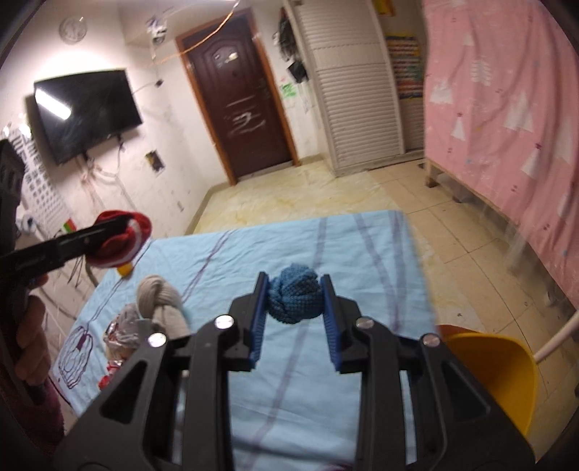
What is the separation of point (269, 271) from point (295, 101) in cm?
241.2

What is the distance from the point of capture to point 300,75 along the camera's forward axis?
1561 mm

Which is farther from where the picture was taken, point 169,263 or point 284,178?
point 284,178

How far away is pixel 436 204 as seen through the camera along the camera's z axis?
4.528 ft

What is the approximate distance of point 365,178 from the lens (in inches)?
76.78

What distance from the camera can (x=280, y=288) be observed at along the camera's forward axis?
0.113 metres

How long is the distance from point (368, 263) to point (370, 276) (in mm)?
18

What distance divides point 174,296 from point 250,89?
258.0cm

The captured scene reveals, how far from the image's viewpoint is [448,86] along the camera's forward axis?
935mm

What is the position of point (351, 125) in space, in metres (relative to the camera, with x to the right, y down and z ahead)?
(0.530, -0.927, 1.814)

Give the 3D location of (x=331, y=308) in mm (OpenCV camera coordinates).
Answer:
(17, 35, 91)

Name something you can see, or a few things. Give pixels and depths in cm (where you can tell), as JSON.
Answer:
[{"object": "blue knitted ball", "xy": [295, 298], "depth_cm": 10.7}, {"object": "sheet", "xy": [362, 254], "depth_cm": 24.0}, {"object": "red cloth", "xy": [121, 241], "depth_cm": 12.6}, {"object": "yellow bin", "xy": [496, 373]}, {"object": "beige knotted sock", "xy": [161, 299], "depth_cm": 20.9}, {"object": "crumpled foil wrapper", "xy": [121, 328], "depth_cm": 17.6}]

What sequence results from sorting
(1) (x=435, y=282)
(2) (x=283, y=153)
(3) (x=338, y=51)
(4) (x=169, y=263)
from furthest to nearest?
(2) (x=283, y=153) > (3) (x=338, y=51) > (1) (x=435, y=282) > (4) (x=169, y=263)

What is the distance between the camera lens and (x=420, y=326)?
0.509 ft

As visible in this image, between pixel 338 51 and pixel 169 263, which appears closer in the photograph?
pixel 169 263

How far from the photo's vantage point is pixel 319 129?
2.047 meters

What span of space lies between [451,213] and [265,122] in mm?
2137

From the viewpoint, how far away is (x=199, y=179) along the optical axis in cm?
249.6
